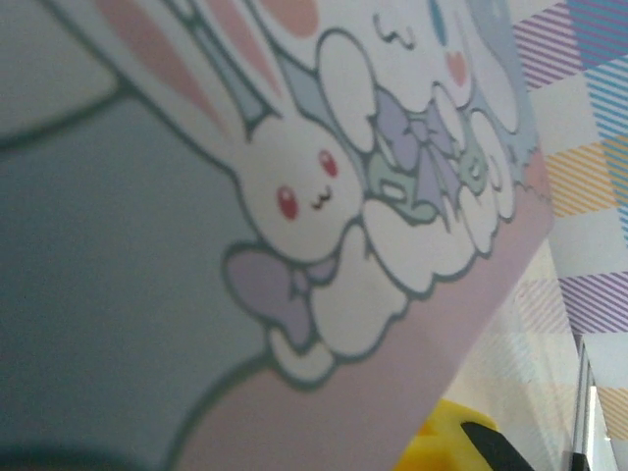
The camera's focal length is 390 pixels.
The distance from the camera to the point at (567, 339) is 18.6 in.
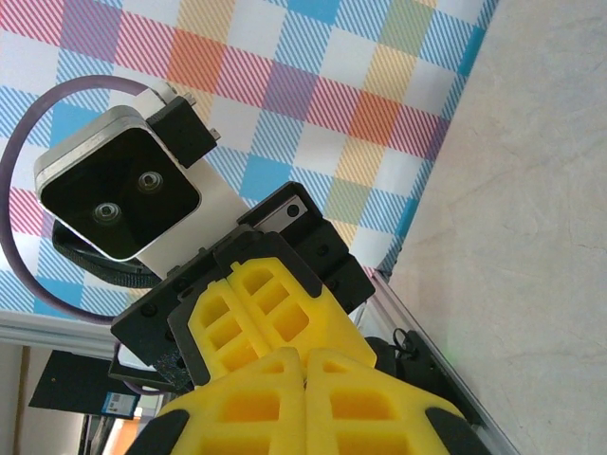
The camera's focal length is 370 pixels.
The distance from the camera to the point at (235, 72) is 26.4 in.
